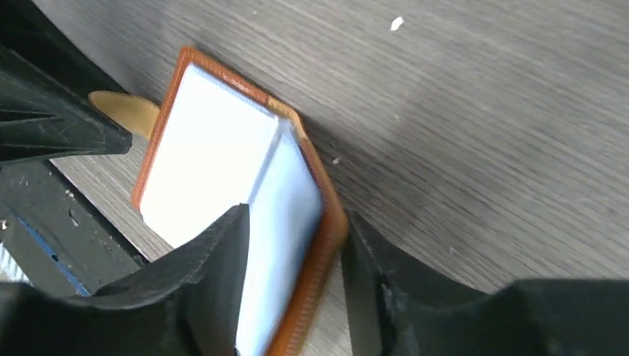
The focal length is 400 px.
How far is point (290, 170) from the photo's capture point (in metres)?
0.170

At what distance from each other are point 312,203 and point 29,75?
0.457 ft

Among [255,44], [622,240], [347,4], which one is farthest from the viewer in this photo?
[255,44]

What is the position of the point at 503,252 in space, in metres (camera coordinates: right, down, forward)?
(0.071, 0.028, 0.155)

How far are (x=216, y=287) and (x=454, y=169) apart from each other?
107 mm

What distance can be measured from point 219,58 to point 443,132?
0.117 metres

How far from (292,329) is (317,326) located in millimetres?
63

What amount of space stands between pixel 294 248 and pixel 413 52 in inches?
3.52

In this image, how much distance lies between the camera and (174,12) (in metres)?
0.213

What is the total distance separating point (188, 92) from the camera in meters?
0.202

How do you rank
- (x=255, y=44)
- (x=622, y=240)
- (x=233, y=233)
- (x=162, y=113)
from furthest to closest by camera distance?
(x=162, y=113) > (x=255, y=44) > (x=622, y=240) > (x=233, y=233)

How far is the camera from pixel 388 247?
0.103 metres

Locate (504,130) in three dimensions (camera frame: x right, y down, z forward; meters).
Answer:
(0.069, -0.017, 0.149)

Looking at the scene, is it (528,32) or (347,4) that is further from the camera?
(347,4)

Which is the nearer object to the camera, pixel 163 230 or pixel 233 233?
pixel 233 233

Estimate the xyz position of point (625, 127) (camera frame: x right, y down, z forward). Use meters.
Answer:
(0.100, -0.016, 0.132)

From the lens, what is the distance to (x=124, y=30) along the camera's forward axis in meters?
0.233

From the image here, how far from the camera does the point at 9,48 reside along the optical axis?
0.165m

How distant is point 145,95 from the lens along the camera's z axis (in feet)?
0.763

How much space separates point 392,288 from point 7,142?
207 millimetres

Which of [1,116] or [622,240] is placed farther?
[1,116]

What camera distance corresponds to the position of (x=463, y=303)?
2.84 inches

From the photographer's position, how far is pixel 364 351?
0.299 feet
